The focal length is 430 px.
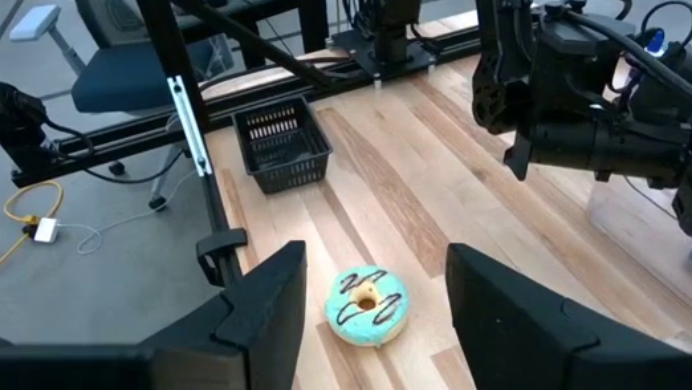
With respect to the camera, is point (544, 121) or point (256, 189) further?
point (256, 189)

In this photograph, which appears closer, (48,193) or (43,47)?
(48,193)

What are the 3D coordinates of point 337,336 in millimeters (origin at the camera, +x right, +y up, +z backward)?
(-9, -138, -424)

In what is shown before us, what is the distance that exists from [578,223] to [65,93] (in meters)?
3.023

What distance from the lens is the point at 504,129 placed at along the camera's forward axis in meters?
0.433

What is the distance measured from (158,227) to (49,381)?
2.000 metres

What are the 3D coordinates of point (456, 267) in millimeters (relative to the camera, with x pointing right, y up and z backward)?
(25, -16, -99)

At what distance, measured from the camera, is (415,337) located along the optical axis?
16.39 inches

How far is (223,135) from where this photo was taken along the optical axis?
700 mm

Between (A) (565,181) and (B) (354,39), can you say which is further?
(B) (354,39)

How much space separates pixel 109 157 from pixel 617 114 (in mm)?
693

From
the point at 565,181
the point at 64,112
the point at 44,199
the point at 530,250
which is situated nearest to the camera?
the point at 530,250

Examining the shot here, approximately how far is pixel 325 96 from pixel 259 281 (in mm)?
701

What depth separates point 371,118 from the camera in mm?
696

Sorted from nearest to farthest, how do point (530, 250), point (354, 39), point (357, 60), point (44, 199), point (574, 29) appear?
point (574, 29) → point (530, 250) → point (357, 60) → point (354, 39) → point (44, 199)

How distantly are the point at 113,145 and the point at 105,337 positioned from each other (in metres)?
1.089

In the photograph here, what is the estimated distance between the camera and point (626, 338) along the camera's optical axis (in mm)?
62

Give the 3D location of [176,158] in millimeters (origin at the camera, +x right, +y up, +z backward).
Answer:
(-855, 185, -2152)

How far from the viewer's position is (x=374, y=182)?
585 mm

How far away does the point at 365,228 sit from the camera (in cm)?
52.4

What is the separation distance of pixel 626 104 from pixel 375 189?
0.299 m

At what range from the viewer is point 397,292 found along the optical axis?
42.2 cm

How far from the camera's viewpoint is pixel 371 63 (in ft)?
2.536
